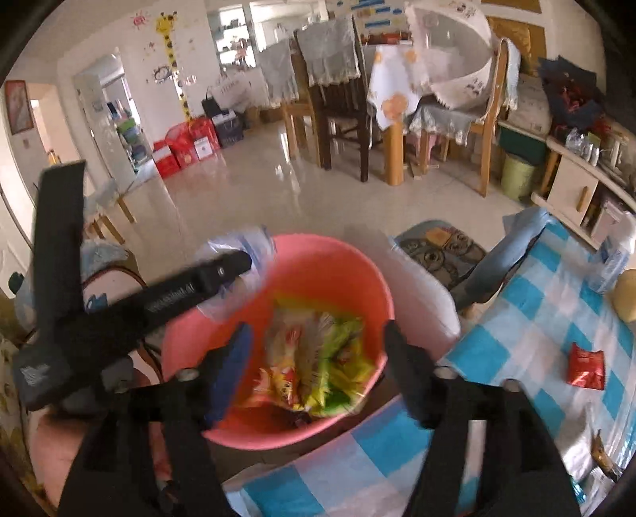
Which is closer to the camera if you compare the spot at (x=389, y=162) and the spot at (x=508, y=348)?
(1) the spot at (x=508, y=348) (2) the spot at (x=389, y=162)
1
camera-to-spot at (x=260, y=176) minus camera-to-spot at (x=409, y=138)?
(1) 0.232 metres (2) 0.037 metres (3) 0.068 metres (4) 0.126 metres
1
ok so the spot at (x=452, y=208) and the spot at (x=177, y=122), which one is further away from the camera in this shot
(1) the spot at (x=452, y=208) (2) the spot at (x=177, y=122)
2
Say the depth of the spot at (x=218, y=385).
(1) 0.051 metres (2) 0.025 metres (3) 0.036 metres (4) 0.071 metres
4
Give an estimate of the distance between the spot at (x=452, y=208) and the spot at (x=409, y=138).
(1) 1.401 metres (2) 0.671 metres
2
I'd like to know the distance between the spot at (x=177, y=122) and the spot at (x=508, y=348).
(1) 1.365 metres (2) 2.119 metres (3) 3.290 metres (4) 5.108 metres
3
